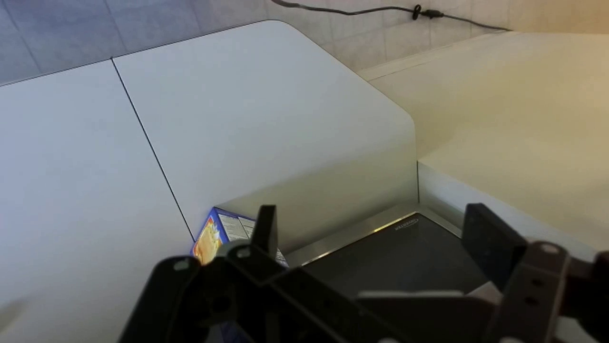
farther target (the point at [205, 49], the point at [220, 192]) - the point at [220, 192]
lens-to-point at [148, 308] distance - 8.9 cm
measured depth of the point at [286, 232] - 64.6 cm
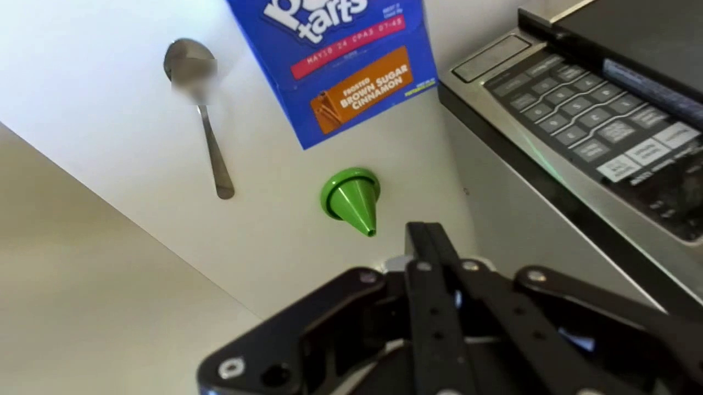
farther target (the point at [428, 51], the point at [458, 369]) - the point at [428, 51]
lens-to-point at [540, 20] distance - 34.1 cm
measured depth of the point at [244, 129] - 36.9 cm
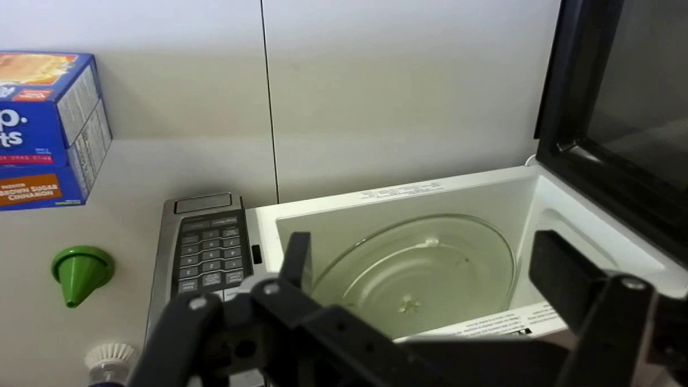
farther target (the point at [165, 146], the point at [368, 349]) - the point at [165, 146]
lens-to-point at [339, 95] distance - 52.1 cm
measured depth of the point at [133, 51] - 43.1 cm
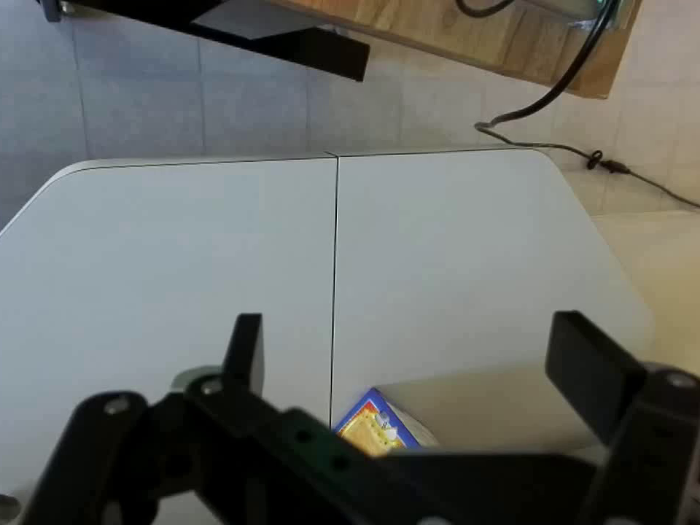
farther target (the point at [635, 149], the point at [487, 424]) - the point at [635, 149]
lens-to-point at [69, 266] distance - 41.0 cm
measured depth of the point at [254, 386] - 13.0 cm
